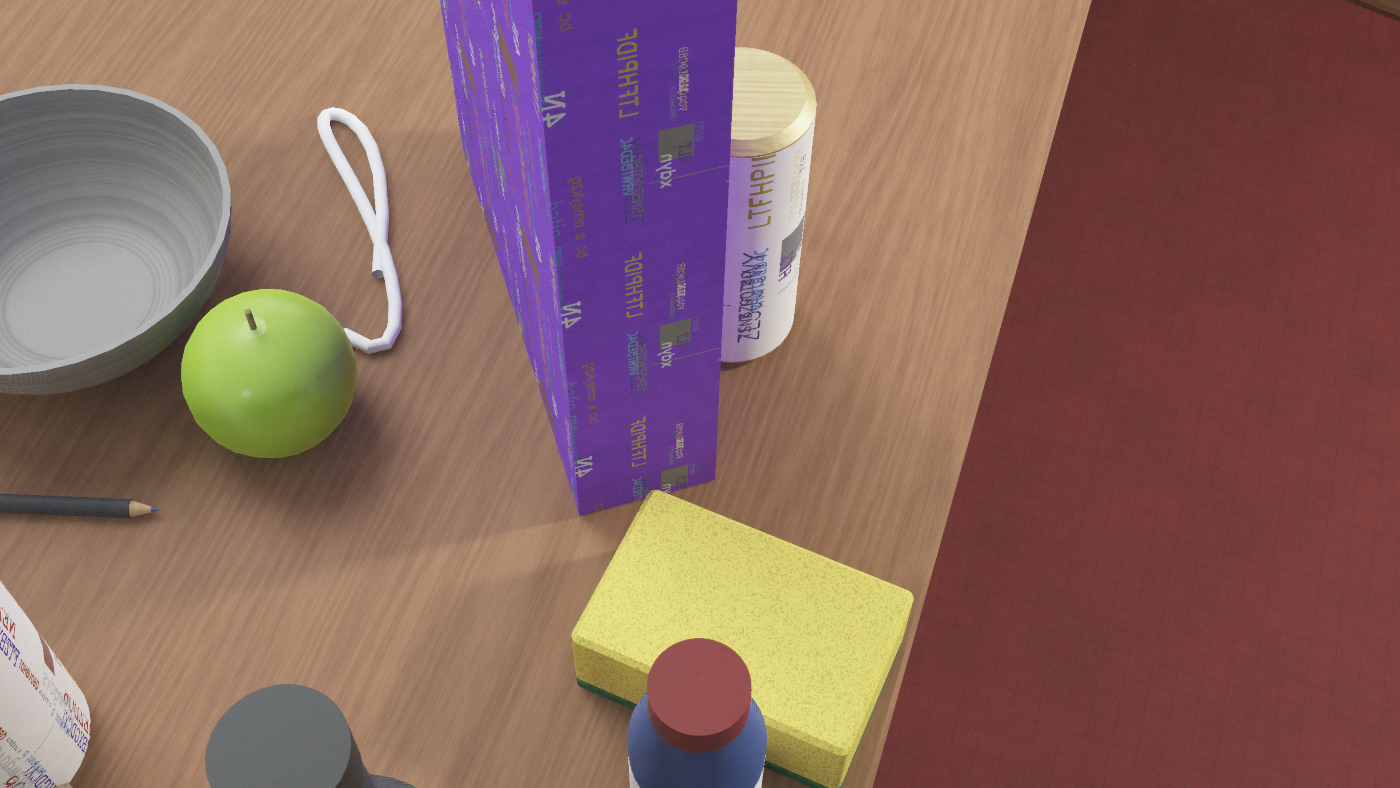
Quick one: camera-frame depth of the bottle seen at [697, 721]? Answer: 0.461 metres or so.
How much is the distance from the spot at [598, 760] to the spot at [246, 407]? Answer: Close to 0.183 metres.
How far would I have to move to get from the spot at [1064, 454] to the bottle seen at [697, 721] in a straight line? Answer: Around 1.064 metres, point to point.
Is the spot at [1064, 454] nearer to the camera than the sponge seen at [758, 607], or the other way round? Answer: The sponge seen at [758, 607] is closer.
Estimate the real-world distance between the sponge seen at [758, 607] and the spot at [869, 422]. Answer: Approximately 0.122 metres.
